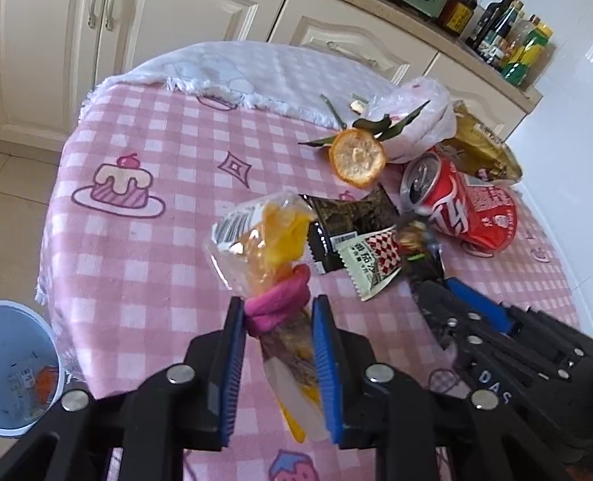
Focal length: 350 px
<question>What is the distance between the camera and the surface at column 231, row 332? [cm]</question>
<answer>10</answer>
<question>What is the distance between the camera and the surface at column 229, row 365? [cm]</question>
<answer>9</answer>
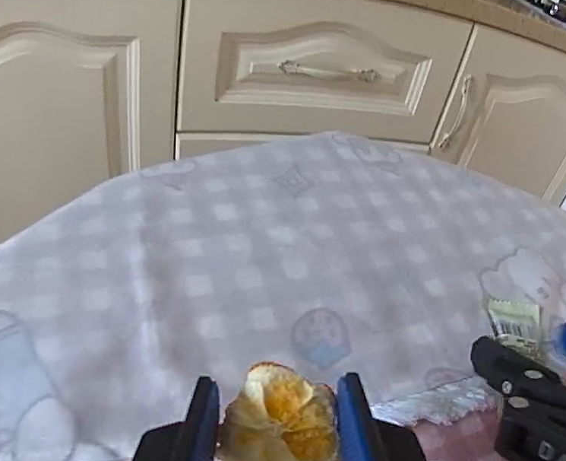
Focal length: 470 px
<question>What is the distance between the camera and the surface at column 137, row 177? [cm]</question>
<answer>26</answer>
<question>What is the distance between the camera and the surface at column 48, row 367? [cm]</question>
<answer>17</answer>
